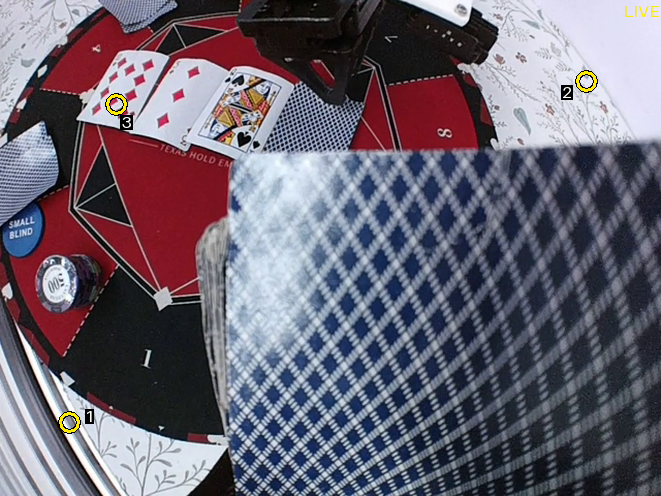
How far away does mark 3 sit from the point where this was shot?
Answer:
10 in
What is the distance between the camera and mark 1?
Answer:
8 in
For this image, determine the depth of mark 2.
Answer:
14 in
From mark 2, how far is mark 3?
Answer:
22 in
